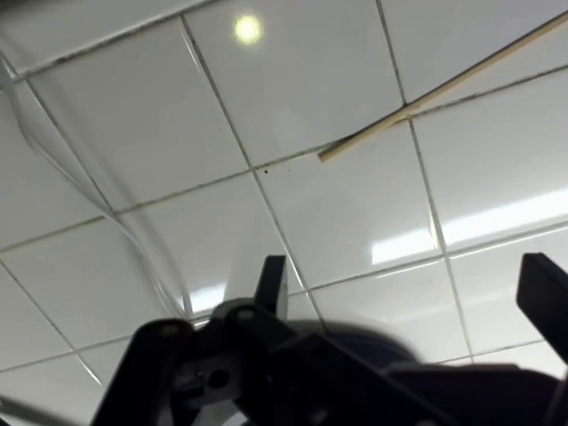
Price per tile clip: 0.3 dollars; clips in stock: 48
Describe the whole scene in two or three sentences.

A glossy white tiled surface fills most of the view, with light reflecting off it and a thin tan stick lying at the upper right. A pale, cable-like strand runs down the left side. Dark gripper parts cover much of the bottom edge.

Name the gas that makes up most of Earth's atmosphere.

Nitrogen

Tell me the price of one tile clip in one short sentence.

One tile clip costs 0.3 dollars.

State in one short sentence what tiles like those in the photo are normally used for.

They are used to cover floors or walls with a hard surface that is easy to clean.

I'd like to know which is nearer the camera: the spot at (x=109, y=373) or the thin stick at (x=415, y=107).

the thin stick at (x=415, y=107)

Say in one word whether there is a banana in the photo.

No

